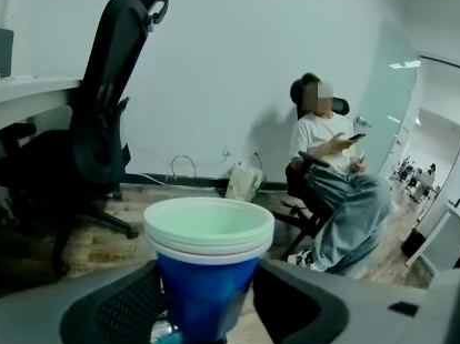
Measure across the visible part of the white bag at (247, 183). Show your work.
True size ≈ 22.5 cm
Edges: (230, 179), (259, 186)
Size in the image = √((259 − 230)² + (186 − 179)²) = 30 px
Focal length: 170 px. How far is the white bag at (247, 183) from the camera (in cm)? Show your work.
Depth = focal length × true size ÷ size in the image = 170 × 22.5 ÷ 30 = 127.5 cm
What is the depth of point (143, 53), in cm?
80.7
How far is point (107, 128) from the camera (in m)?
0.569
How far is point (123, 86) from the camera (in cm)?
68.0
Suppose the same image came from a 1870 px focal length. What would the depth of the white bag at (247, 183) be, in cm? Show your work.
Depth = focal length × true size ÷ size in the image = 1870 × 22.5 ÷ 30 = 1402.5 cm
